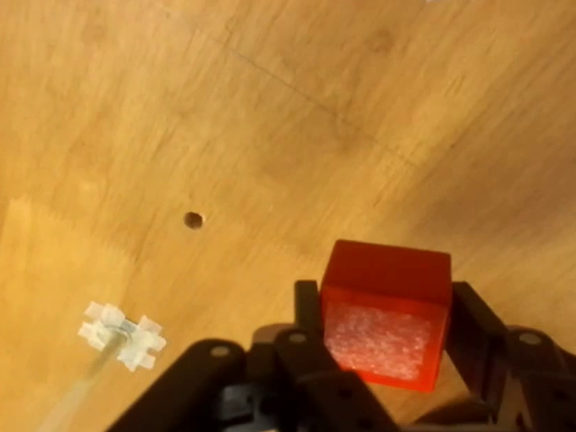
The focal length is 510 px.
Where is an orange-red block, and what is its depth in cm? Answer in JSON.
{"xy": [385, 292], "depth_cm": 14.4}
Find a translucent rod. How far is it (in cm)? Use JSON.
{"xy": [56, 419], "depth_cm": 23.8}
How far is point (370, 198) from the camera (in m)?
0.22
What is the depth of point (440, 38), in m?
0.18
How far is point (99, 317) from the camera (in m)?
0.29
